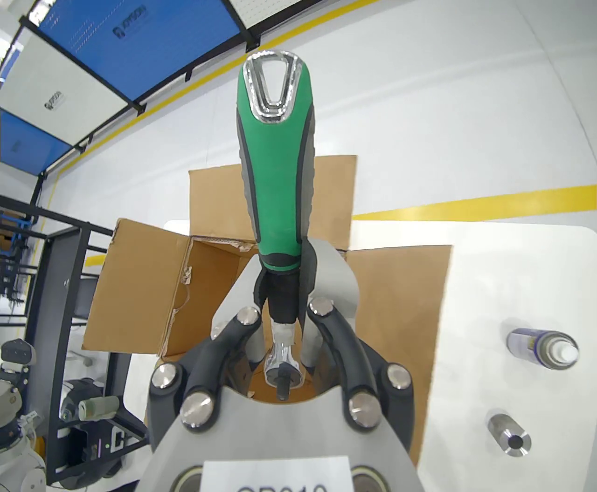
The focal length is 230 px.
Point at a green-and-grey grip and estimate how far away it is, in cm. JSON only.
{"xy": [276, 132], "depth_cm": 7.4}
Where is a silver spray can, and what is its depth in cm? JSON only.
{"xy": [527, 342], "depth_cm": 28.1}
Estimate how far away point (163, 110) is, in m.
2.180
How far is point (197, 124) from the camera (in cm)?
187.4
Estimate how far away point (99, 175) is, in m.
2.400
